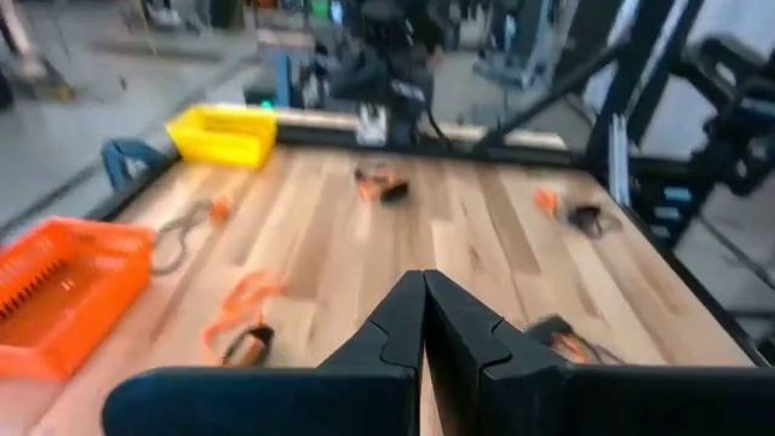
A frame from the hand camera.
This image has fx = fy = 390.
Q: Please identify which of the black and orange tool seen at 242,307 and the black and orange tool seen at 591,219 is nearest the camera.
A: black and orange tool seen at 242,307
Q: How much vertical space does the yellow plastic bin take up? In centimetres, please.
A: 5.3
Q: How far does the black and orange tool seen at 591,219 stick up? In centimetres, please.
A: 1.8
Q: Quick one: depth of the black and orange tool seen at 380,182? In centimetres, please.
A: 62.9
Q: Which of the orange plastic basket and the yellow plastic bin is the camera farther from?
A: yellow plastic bin
